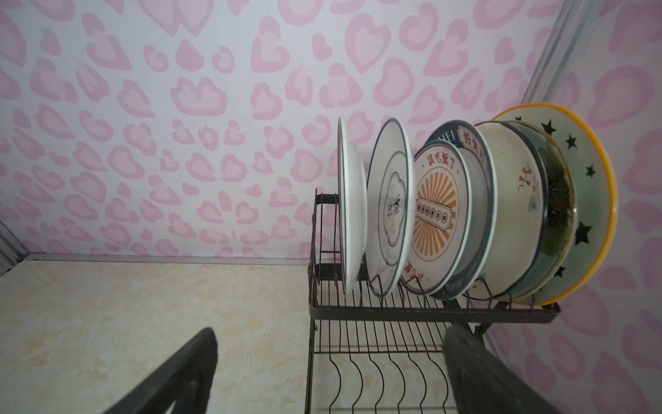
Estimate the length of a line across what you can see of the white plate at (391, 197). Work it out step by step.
Real span ≈ 17.6 cm
Opposite edges: (389, 292), (392, 118)
Apparent span = √((392 − 389)² + (292 − 118)²) = 174 px
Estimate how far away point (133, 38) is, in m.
0.383
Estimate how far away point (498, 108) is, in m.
0.424
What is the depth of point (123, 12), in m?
0.367
